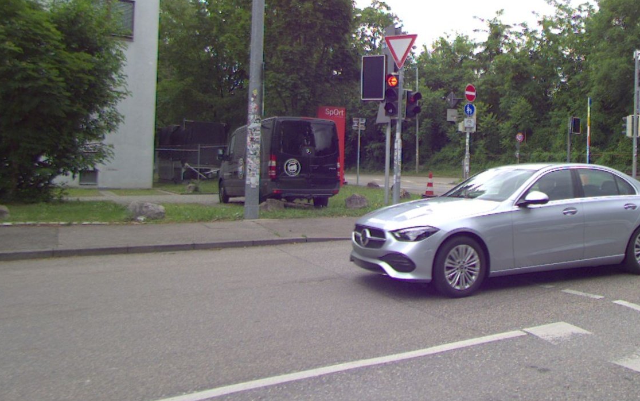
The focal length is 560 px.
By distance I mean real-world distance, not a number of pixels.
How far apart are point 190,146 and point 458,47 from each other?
36.4 m

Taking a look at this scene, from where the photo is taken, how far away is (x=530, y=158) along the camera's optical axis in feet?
139

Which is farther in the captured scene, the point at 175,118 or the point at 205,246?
the point at 175,118

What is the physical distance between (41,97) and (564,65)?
4026 centimetres

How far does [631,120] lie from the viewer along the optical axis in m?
23.7

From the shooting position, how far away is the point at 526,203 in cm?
648

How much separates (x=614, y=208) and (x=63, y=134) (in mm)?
14067

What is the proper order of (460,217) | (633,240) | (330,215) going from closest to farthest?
(460,217) < (633,240) < (330,215)

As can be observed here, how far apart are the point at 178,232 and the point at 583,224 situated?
6695 millimetres

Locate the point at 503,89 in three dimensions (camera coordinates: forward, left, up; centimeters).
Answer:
(4661, -1578, 909)

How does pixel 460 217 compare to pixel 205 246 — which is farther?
pixel 205 246

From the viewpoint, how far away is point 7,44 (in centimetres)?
1280

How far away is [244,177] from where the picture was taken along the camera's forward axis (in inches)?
499

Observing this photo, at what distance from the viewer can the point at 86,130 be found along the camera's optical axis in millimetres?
15707

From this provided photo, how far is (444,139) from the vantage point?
54.1 metres

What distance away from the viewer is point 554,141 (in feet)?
139

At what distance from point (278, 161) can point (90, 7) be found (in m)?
5.91

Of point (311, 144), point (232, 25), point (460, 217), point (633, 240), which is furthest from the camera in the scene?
point (232, 25)

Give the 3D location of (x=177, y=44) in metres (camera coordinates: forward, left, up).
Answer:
(34.53, 8.45, 9.02)

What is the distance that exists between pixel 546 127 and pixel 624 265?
40061 mm

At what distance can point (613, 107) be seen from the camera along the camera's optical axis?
131ft

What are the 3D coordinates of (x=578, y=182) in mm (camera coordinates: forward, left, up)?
(7328, -3512, 227)

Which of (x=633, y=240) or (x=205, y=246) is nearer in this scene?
(x=633, y=240)
